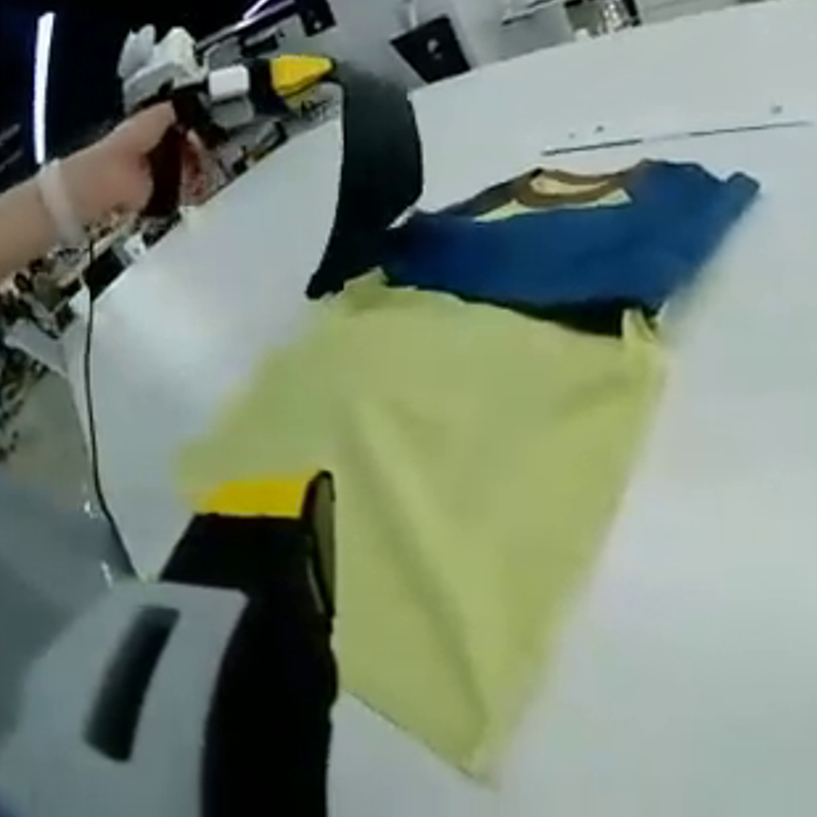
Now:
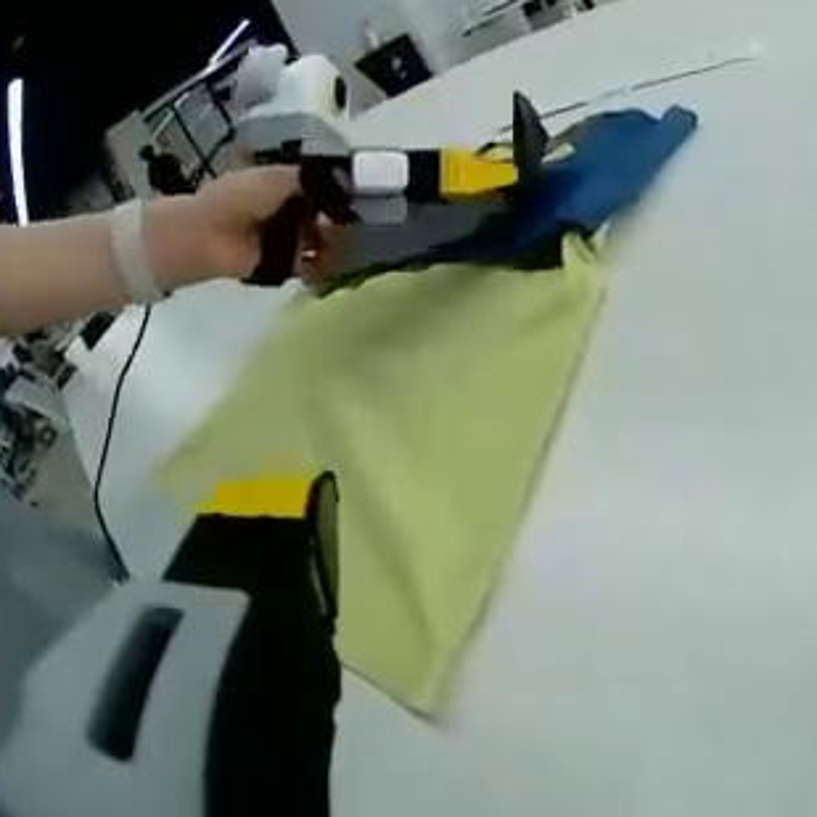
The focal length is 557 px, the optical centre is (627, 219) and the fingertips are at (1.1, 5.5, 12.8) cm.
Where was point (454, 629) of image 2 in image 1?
[508, 705]
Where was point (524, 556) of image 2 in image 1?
[578, 638]
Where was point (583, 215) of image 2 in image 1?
[643, 290]
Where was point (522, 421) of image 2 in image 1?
[577, 499]
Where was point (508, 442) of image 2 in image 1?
[563, 519]
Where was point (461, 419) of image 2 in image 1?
[511, 483]
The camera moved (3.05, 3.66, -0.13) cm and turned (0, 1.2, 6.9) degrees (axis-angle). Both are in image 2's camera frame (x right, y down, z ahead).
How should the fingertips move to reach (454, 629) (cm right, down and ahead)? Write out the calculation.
Same point in image 1: (508, 705)
Lens distortion: too large to triangulate
Estimated depth ≈ 13.2 cm
Right of the camera ≈ -5.4 cm
Down from the camera ≈ 12.7 cm
From the fingertips = (right, down, depth) − fingertips = (-5.4, 12.7, 13.2) − (1.1, 5.5, 12.8) = (-6.5, 7.2, 0.4) cm
Would closing now pinch that exact spot? no
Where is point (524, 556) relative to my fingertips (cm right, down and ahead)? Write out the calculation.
Same point in image 1: (578, 638)
Lens distortion: too large to triangulate
Estimated depth ≈ 15.3 cm
Right of the camera ≈ -3.3 cm
Down from the camera ≈ 10.8 cm
From the fingertips = (right, down, depth) − fingertips = (-3.3, 10.8, 15.3) − (1.1, 5.5, 12.8) = (-4.4, 5.3, 2.5) cm
Would closing now pinch that exact spot? no
